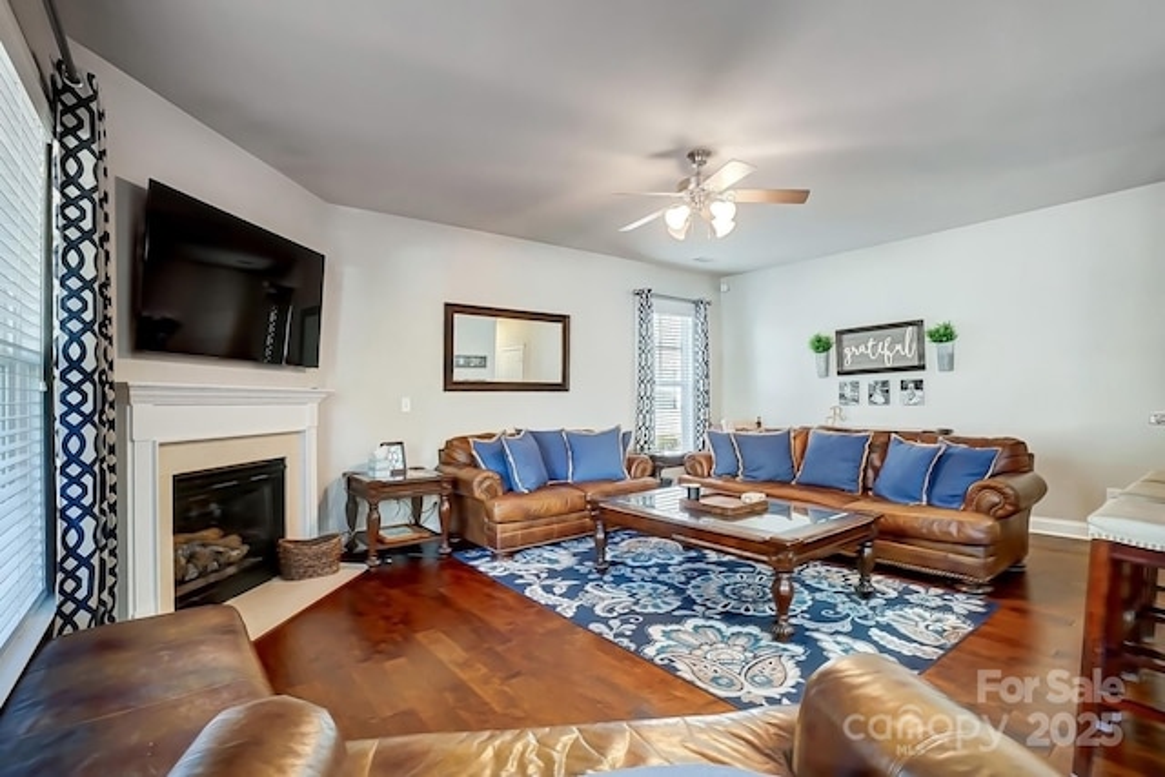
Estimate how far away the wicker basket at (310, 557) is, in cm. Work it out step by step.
Edge pixels: (278, 560), (342, 554)
Actual size ≈ 39.8 cm
Size in the image = sqrt((342 - 278)^2 + (560 - 554)^2) = 64 px
Focal length ≈ 580 px
Depth = focal length * actual size / size in the image = 580 * 39.8 / 64 = 360.7 cm
